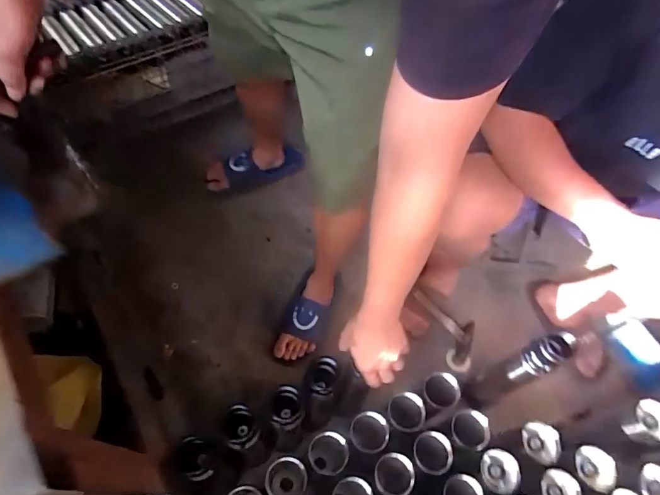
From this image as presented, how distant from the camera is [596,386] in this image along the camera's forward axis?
1.064 meters

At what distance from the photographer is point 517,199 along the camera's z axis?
797 millimetres

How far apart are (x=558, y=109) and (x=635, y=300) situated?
0.494 meters

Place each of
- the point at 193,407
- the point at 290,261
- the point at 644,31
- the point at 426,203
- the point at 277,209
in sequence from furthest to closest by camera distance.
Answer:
the point at 277,209 > the point at 290,261 > the point at 193,407 > the point at 644,31 > the point at 426,203

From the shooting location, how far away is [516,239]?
4.073 feet

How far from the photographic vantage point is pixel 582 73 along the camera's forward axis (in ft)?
2.314

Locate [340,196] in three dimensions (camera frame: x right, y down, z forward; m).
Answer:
(0.015, -0.081, 0.701)

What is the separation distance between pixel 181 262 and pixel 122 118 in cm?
40.8

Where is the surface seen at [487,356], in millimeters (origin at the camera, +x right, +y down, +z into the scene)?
(391, 275, 1085)

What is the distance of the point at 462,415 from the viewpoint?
742 mm

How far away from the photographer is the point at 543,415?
40.93 inches

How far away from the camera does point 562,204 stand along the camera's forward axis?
2.157ft

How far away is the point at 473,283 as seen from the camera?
1235 millimetres

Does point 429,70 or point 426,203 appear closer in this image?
point 429,70

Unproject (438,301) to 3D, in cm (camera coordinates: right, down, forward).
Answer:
(27.7, 14.1, 111.8)

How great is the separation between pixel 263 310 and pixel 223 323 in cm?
10.8

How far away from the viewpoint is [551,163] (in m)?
0.679

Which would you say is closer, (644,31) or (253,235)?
(644,31)

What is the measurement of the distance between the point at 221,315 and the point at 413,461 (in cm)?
61.5

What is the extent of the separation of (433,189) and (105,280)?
969 millimetres

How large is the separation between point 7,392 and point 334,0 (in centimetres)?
51.0

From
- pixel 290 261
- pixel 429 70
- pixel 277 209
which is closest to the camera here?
pixel 429 70

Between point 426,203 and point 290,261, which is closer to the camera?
point 426,203
